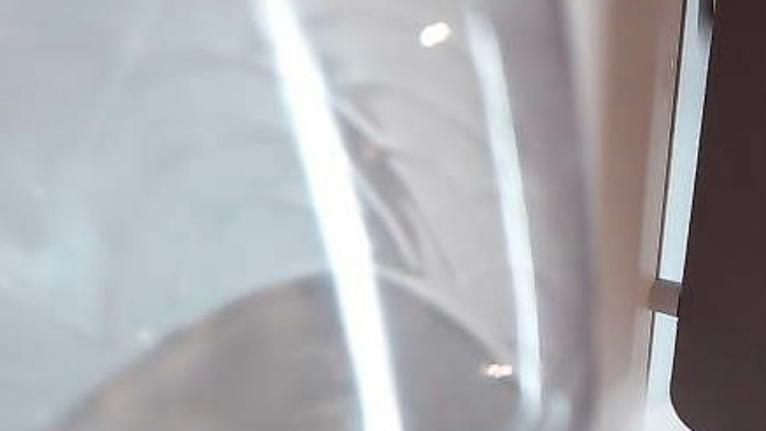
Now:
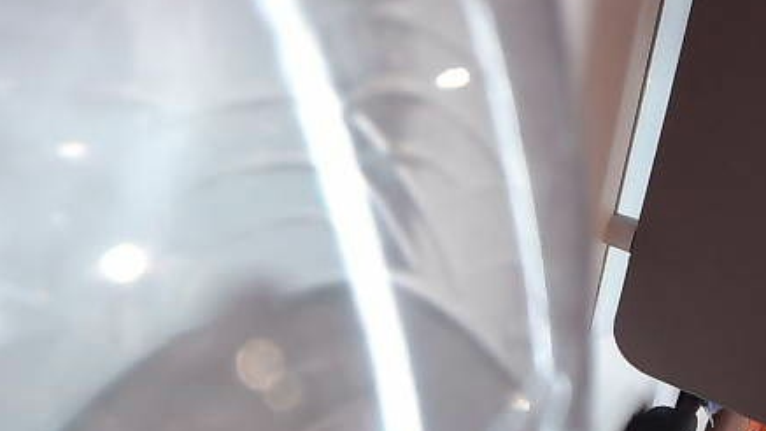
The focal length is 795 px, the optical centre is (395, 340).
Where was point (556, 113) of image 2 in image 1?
[578, 184]
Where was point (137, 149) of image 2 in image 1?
[139, 264]
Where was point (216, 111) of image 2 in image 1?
[217, 219]
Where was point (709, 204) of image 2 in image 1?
[752, 260]
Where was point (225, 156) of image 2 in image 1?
[230, 261]
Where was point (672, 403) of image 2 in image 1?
out of view
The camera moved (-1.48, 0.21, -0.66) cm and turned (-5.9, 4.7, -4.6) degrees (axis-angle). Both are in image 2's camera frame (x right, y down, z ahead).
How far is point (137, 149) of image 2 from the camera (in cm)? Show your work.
Same point in image 1: (139, 264)
Lens distortion: small
Corrected for the turn = (139, 264) rotated by (5.9, -4.7, 4.6) degrees = (71, 153)
Disparity in x = 71 − 137 = -66 px
Pixels from centre = 71 − 395 = -324 px
Depth = (focal length × move right − pixels from centre × move ahead) ÷ disparity = (795 × (-1.48) − (-324) × (-0.66)) ÷ (-66) = (-1176.6 − 213.84) ÷ (-66) = -1390.44 ÷ (-66) = 21.1 cm
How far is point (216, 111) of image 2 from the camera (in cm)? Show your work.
Same point in image 1: (217, 219)
Lens distortion: small
Corrected for the turn = (217, 219) rotated by (5.9, -4.7, 4.6) degrees = (156, 113)
Disparity in x = 156 − 216 = -60 px
Pixels from centre = 156 − 395 = -239 px
Depth = (focal length × move right − pixels from centre × move ahead) ÷ disparity = (795 × (-1.48) − (-239) × (-0.66)) ÷ (-60) = (-1176.6 − 157.74) ÷ (-60) = -1334.34 ÷ (-60) = 22.2 cm
